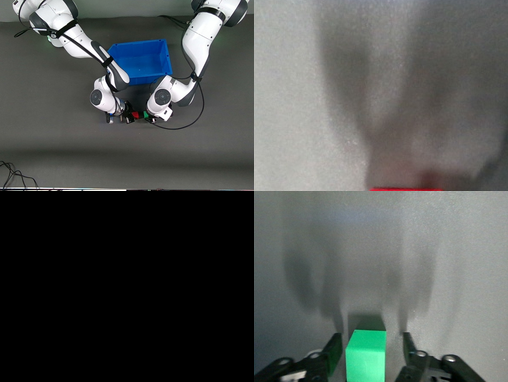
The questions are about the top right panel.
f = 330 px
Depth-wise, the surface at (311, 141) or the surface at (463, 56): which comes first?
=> the surface at (463, 56)
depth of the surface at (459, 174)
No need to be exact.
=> ~14 centimeters
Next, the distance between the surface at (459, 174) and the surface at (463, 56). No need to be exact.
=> ~6 centimeters
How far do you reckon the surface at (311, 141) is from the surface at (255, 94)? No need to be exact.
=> ~3 centimeters
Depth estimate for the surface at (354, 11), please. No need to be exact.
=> ~12 centimeters
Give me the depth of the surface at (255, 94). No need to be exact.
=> ~15 centimeters
